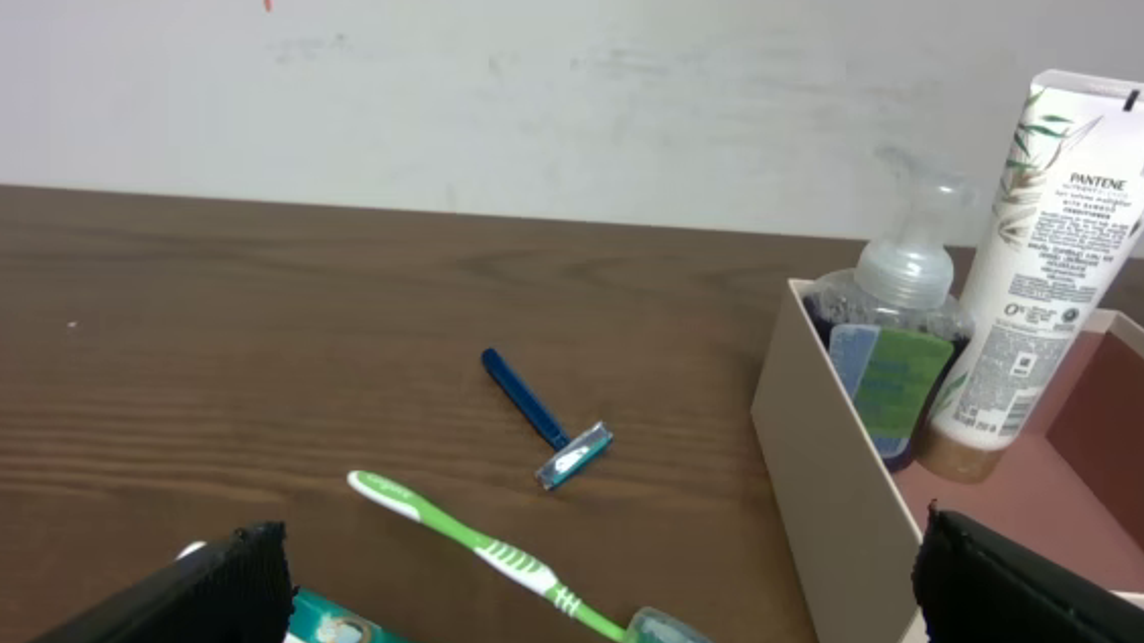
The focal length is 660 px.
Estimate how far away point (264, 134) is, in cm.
55.9
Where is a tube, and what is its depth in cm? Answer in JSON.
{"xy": [1110, 134], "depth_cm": 27.7}
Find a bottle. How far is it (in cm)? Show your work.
Position in the image: (895, 327)
Edges: (827, 276), (965, 344)
Apparent size = √((965 − 827)² + (344 − 276)²) = 154 px
True size ≈ 7.1 cm
Distance from the camera = focal length × true size / apparent size = 660 × 7.1 / 154 = 30.4 cm
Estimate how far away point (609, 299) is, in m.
0.50
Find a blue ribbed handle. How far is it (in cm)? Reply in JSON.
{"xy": [534, 410], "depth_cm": 36.6}
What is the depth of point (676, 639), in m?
0.24
